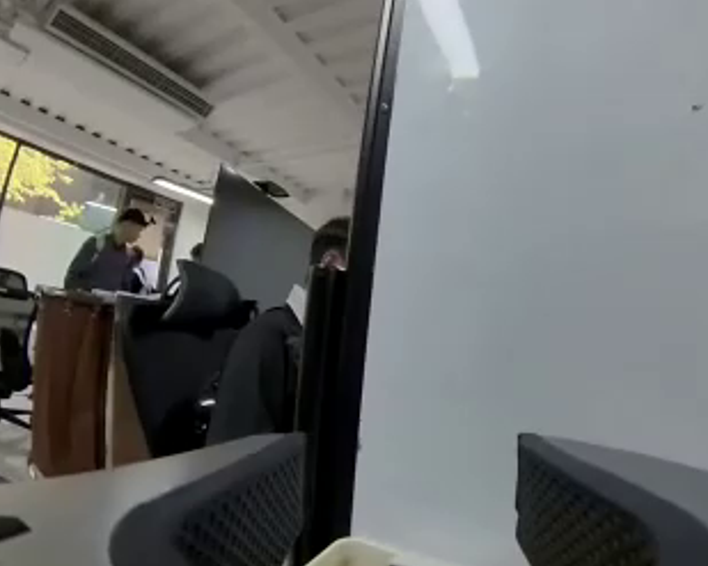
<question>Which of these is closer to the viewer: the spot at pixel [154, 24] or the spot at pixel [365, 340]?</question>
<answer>the spot at pixel [365, 340]</answer>
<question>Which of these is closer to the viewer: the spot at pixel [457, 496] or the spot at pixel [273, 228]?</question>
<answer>the spot at pixel [457, 496]</answer>
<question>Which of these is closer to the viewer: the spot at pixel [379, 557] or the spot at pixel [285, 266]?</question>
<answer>the spot at pixel [379, 557]</answer>
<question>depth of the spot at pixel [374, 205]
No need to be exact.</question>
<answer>22 cm</answer>
